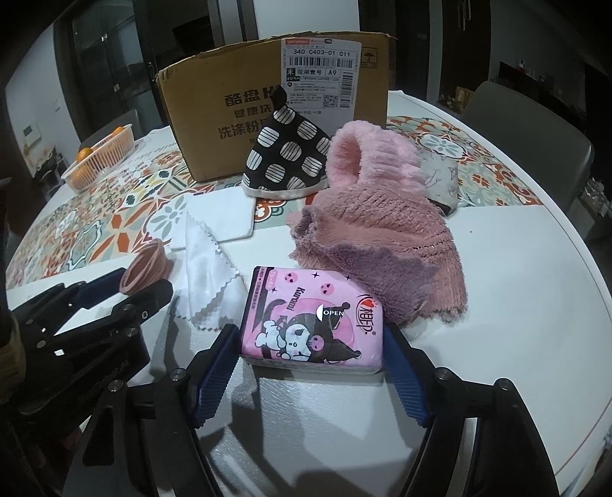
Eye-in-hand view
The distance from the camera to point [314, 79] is 172 mm.
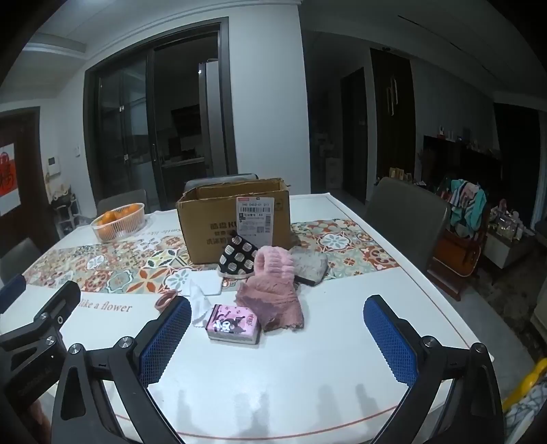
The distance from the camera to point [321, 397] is 187 mm.
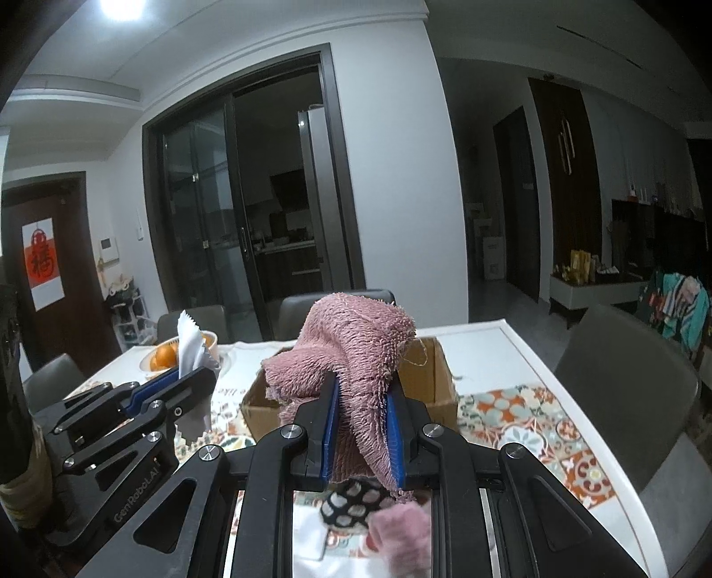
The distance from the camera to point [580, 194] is 1749 mm.
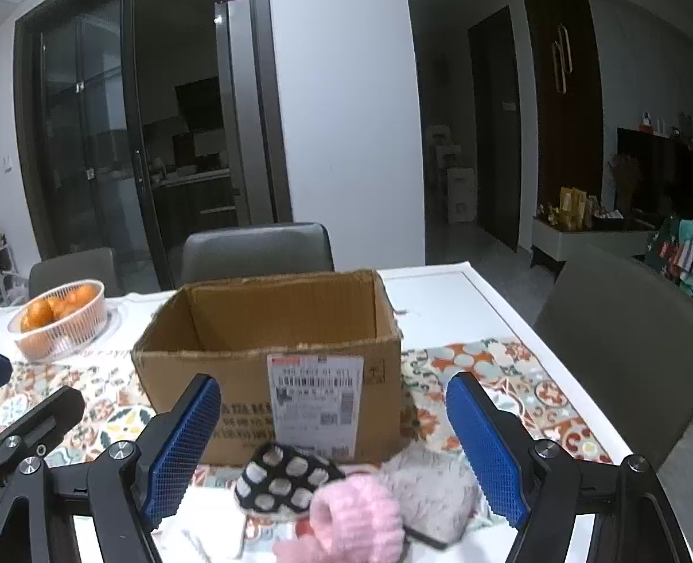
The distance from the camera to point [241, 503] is 257 mm.
